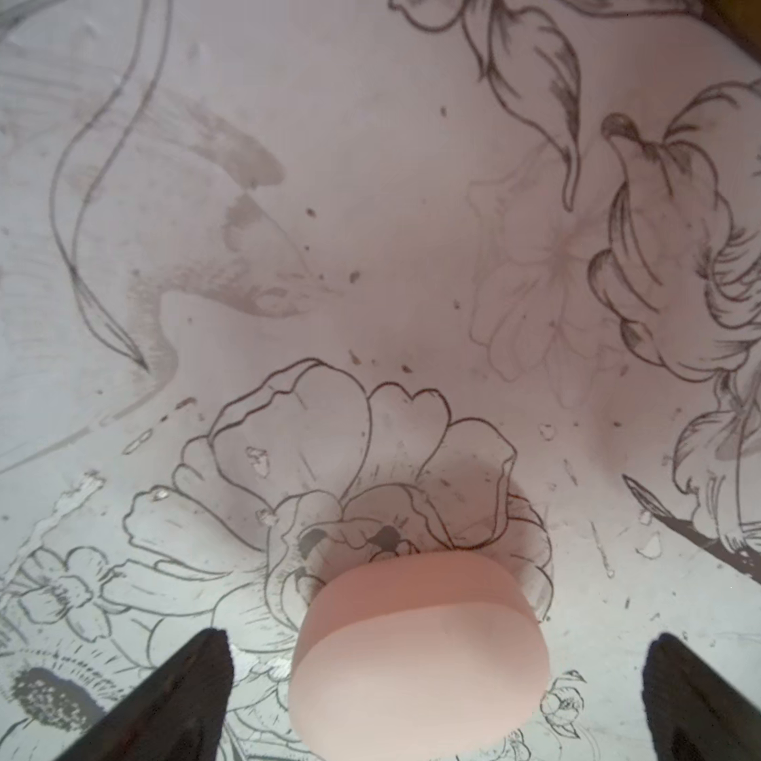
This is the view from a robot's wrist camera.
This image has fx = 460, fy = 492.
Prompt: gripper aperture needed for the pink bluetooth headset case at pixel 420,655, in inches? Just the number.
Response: 2.2

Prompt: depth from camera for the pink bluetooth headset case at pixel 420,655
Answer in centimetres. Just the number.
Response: 9.8

